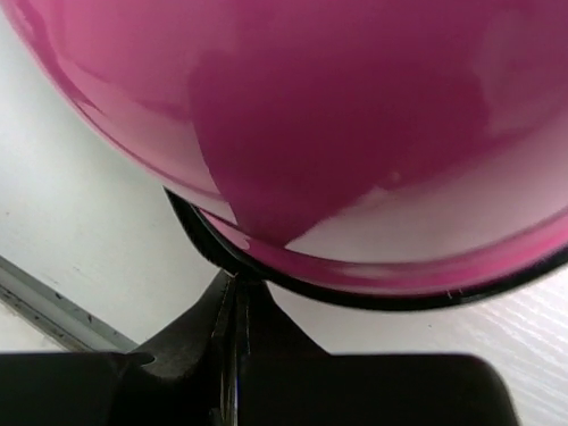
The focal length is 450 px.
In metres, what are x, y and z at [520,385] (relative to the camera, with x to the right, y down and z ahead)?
(0.105, 0.077, 0.204)

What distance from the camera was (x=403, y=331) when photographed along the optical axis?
0.715 feet

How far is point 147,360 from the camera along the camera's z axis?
7.1cm

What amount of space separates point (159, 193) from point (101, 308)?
0.076 metres

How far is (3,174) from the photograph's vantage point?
0.289m

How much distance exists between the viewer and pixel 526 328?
208 millimetres

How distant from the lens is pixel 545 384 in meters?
0.203

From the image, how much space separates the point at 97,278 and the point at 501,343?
0.714 feet

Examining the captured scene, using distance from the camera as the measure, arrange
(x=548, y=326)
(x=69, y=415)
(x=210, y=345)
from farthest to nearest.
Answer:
(x=548, y=326) → (x=210, y=345) → (x=69, y=415)

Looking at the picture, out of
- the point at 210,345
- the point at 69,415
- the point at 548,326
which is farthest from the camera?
the point at 548,326

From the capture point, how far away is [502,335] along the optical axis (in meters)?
0.209

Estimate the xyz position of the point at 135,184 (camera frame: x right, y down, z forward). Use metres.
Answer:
(-0.089, -0.017, 0.265)

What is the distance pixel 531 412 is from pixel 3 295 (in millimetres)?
298

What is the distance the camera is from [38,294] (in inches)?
10.59

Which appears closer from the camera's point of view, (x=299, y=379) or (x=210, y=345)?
(x=299, y=379)

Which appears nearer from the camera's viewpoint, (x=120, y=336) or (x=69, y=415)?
(x=69, y=415)

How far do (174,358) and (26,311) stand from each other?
0.244 m

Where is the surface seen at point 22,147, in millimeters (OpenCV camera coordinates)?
(-175, -44, 289)

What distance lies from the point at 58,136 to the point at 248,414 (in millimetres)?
298

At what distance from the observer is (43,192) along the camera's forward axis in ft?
0.917

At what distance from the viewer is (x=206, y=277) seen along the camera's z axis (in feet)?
0.805

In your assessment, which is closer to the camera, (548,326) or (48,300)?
(548,326)

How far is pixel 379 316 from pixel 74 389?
20.2cm
